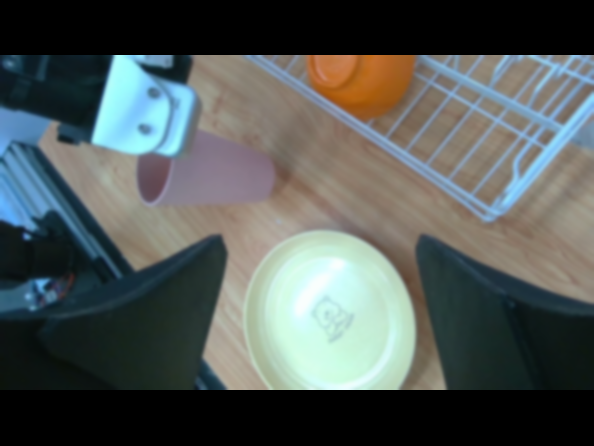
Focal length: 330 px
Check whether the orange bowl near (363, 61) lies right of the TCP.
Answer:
yes
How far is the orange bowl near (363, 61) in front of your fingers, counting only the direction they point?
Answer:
20.2 cm
